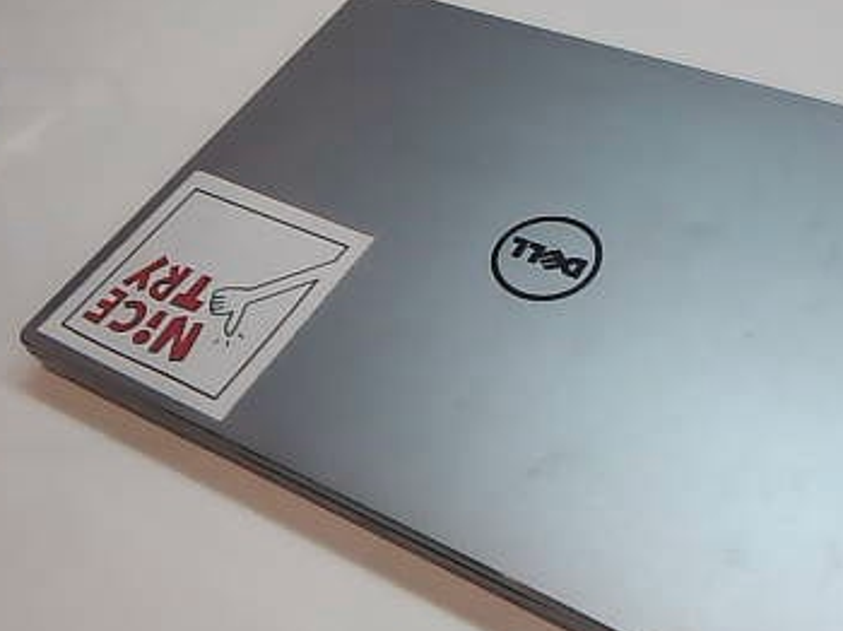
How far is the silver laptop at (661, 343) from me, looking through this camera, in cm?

36.5 cm, roughly.

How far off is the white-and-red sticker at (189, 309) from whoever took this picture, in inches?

That's 15.8 in.

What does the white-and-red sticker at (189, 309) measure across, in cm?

8.9 cm wide.

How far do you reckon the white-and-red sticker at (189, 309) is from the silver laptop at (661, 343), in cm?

About 17.3 cm apart.

